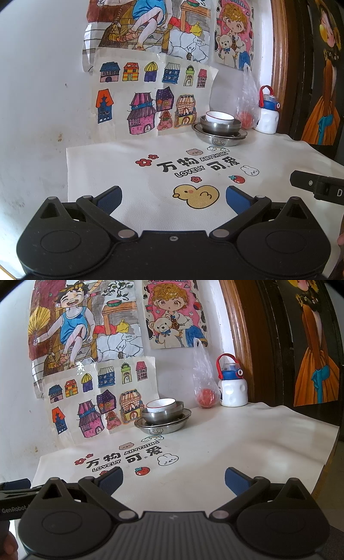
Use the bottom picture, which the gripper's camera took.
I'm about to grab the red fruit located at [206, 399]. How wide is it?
0.069m.

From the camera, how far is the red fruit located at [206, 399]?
0.548m.

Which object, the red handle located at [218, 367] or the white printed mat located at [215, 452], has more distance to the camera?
The red handle.

